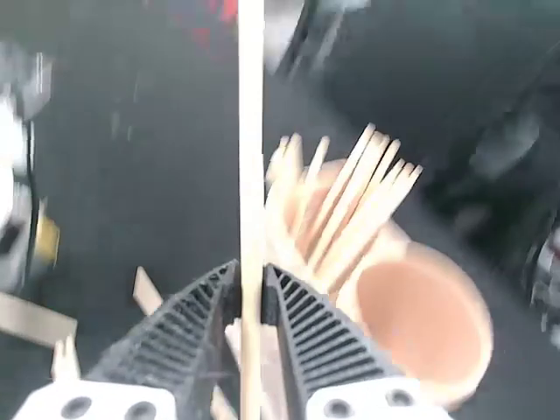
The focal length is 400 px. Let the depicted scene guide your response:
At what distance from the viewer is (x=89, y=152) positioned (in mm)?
392

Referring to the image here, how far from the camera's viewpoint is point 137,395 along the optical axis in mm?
73

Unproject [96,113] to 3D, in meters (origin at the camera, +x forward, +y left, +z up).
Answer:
(0.422, 0.189, 0.095)

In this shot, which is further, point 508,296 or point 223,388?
point 508,296

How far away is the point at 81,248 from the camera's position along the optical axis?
1.119 ft

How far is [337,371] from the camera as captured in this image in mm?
85

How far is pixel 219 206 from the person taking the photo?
1.317 feet

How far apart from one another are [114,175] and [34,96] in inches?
4.99

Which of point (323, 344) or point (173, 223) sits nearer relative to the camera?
point (323, 344)

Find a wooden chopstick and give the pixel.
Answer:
[251, 131]

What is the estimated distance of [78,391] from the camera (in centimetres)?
7.4

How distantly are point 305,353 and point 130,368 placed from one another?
0.123ft

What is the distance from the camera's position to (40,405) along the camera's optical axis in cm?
7.0

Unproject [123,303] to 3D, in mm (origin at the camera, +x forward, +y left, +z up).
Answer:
(327, 124, -82)

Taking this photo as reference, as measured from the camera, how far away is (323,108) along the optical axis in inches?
20.78

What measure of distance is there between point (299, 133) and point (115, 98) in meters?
0.214

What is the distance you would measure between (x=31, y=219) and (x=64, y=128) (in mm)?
106

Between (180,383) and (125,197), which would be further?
(125,197)
